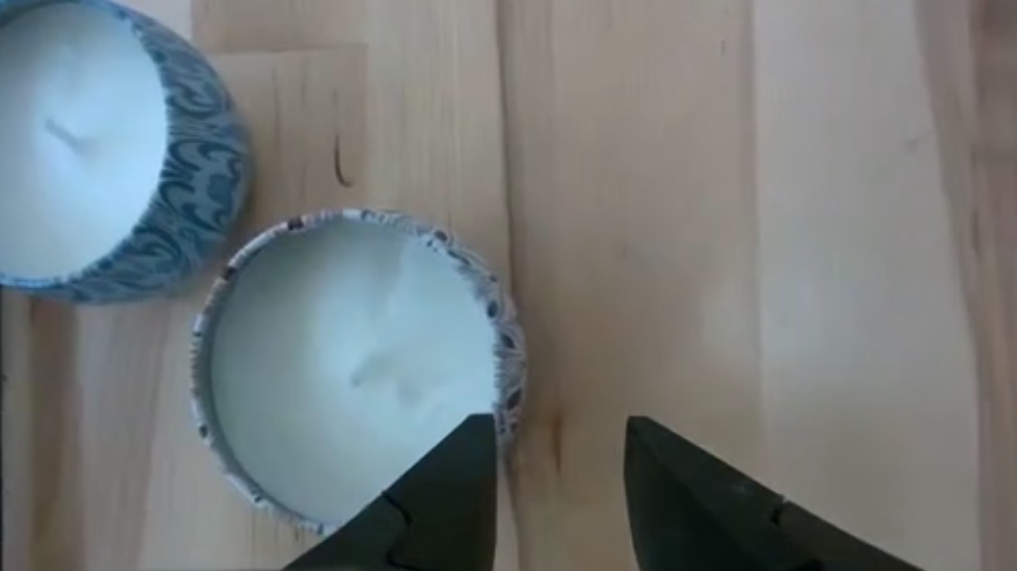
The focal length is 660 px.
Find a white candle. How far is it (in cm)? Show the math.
Location: (54, 121)
Edges: (33, 11), (70, 269)
Span in pixels = √((70 − 33)² + (269 − 11)²) = 261 px
Real span ≈ 4.4 cm
Depth = focal length × real span / span in pixels = 660 × 4.4 / 261 = 11.1 cm
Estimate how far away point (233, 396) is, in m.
0.11
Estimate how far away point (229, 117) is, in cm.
13.2
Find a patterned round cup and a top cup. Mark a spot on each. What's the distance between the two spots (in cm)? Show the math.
Patterned round cup: at (176, 237), depth ≈ 12.4 cm
Top cup: at (76, 156), depth ≈ 11.2 cm
Difference in the image plane ≈ 1.7 cm
Depth difference = 12.4 − 11.2 = 1.2 cm
Distance = √(difference in the image plane² + depth difference²) = √(1.7² + 1.2²) = 2.1 cm
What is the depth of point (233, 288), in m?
0.11
